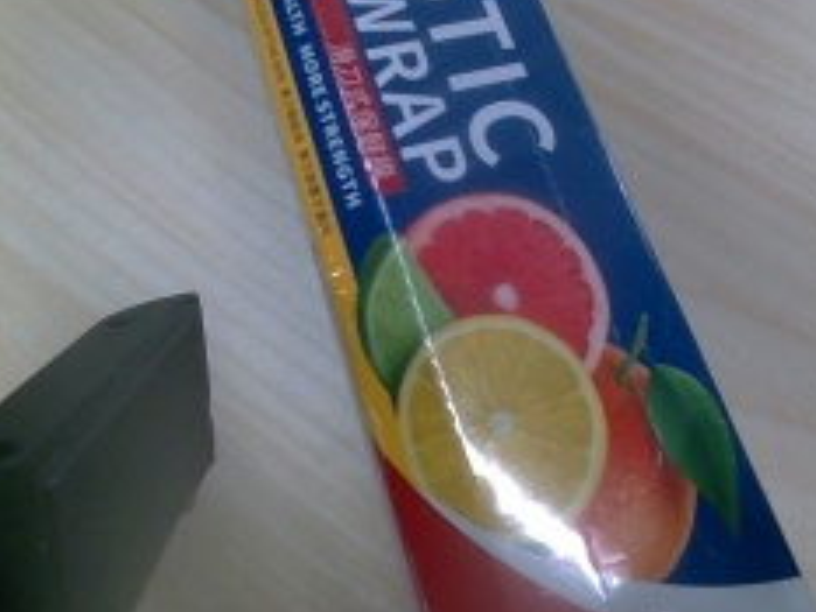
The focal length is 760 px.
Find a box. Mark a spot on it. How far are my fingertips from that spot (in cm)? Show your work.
Where the fingertips would meet: at (517, 327), depth ≈ 11.2 cm
Box: at (611, 585), depth ≈ 9.9 cm
Ahead = object depth - fingertip depth = 9.9 - 11.2 = -1.3 cm
Right of the fingertips ≈ 1.1 cm
Down from the fingertips ≈ 3.3 cm
Distance = √(ahead² + right² + down²) = √((-1.3)² + 1.1² + 3.3²) = 3.7 cm
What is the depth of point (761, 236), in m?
0.17
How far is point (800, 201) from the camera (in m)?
0.18
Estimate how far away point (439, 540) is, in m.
0.10
